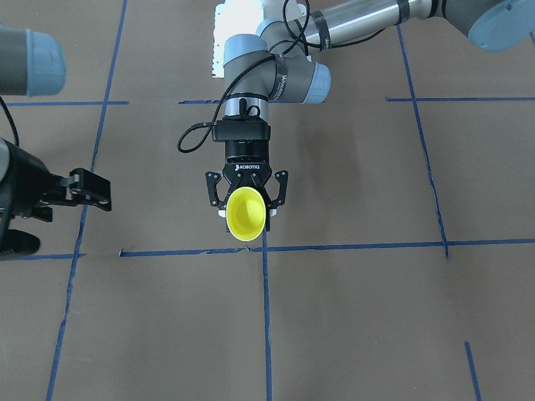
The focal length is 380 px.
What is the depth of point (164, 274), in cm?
80.8
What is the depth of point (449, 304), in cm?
80.6
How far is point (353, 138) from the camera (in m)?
0.963
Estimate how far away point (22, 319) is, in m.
0.756
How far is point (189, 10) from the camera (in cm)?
111.8
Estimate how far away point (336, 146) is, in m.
0.953
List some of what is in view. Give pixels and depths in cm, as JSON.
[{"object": "yellow paper cup", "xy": [245, 214], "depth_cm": 63.3}]
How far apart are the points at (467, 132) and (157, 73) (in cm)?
82.1
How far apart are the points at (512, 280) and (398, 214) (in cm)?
27.7
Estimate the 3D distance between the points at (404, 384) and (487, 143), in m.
0.619
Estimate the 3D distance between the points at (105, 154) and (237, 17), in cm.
47.9
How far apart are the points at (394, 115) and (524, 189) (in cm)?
36.0
